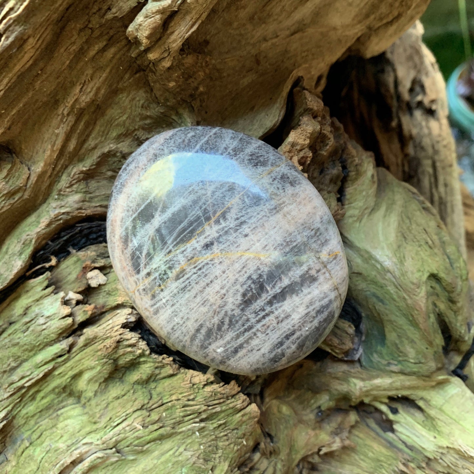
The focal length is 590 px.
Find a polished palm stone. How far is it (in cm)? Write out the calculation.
Location: (226, 250)
Edges: (139, 149), (312, 350)
Apparent size = √((312 − 139)² + (350 − 149)²) = 265 px
Actual size ≈ 6.3 cm
Depth = focal length × actual size / apparent size = 590 × 6.3 / 265 = 14.0 cm
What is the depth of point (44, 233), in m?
0.156
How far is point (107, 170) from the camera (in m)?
0.163
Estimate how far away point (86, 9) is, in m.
0.141
